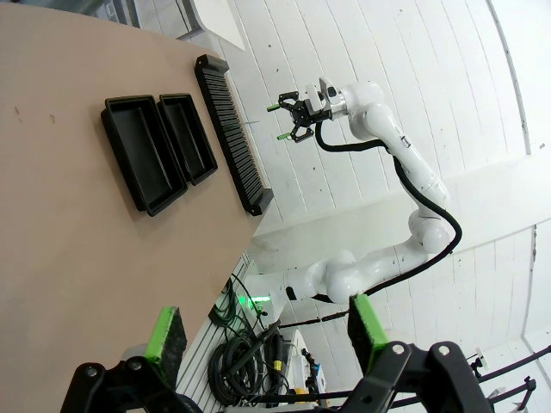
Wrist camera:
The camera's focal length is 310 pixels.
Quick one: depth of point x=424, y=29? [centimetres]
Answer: 161.5 centimetres
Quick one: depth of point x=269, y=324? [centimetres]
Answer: 114.2 centimetres
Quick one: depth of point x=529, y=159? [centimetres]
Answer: 171.8 centimetres
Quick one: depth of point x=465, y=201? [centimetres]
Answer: 190.4 centimetres
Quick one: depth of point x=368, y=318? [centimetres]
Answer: 11.7 centimetres
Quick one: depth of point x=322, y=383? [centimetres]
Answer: 135.4 centimetres
